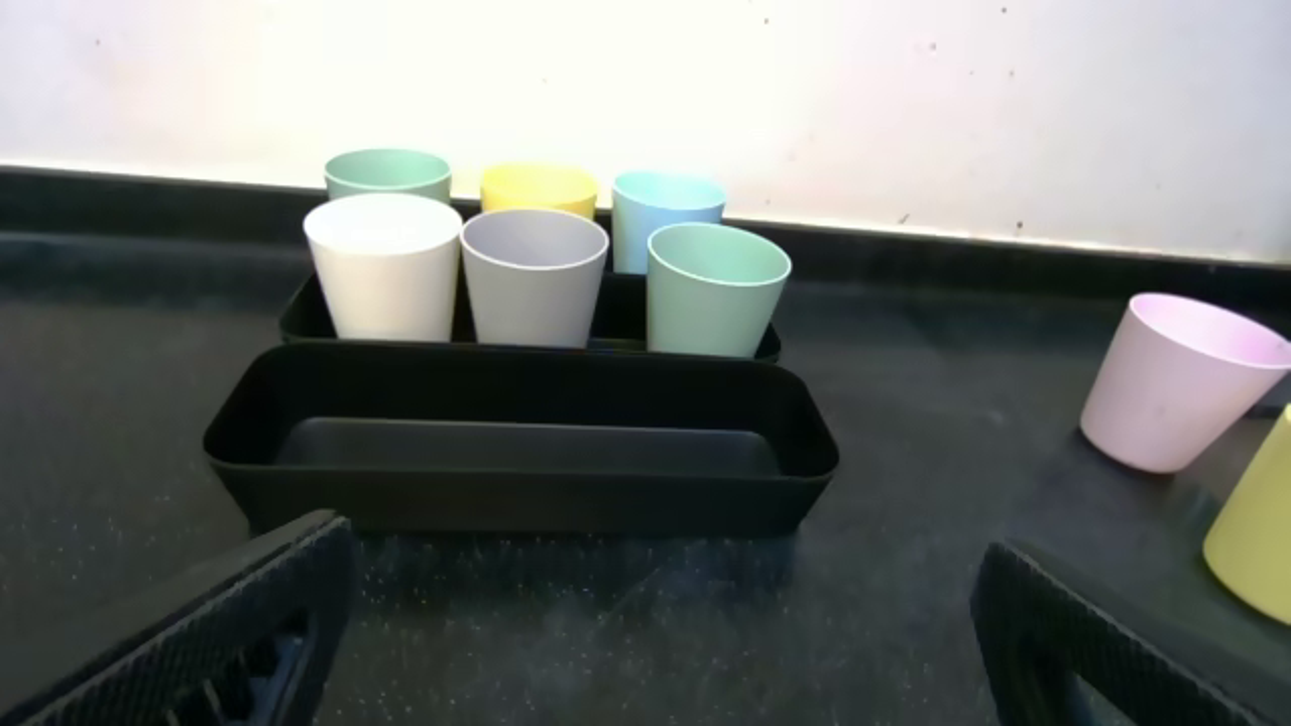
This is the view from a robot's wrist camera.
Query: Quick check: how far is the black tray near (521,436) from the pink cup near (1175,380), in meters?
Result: 0.354 meters
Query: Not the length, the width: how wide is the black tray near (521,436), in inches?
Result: 3.5 inches
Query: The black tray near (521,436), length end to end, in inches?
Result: 10.6 inches
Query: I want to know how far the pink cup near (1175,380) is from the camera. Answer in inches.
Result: 13.9 inches
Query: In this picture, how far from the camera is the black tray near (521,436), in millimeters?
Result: 340 millimeters
